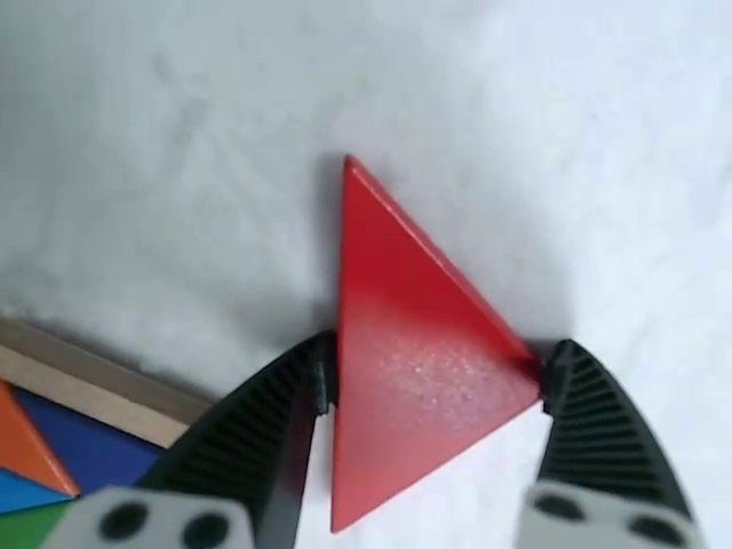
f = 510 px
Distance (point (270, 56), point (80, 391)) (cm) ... 8.2
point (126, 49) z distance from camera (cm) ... 9.2
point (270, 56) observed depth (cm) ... 9.2
